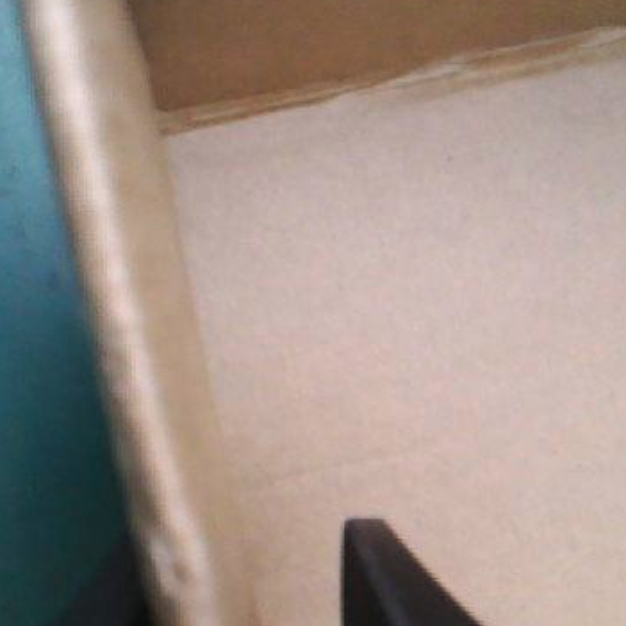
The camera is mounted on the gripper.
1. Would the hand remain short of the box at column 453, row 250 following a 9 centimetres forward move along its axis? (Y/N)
N.
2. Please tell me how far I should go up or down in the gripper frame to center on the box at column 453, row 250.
3.1 centimetres up.
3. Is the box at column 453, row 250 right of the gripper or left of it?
right
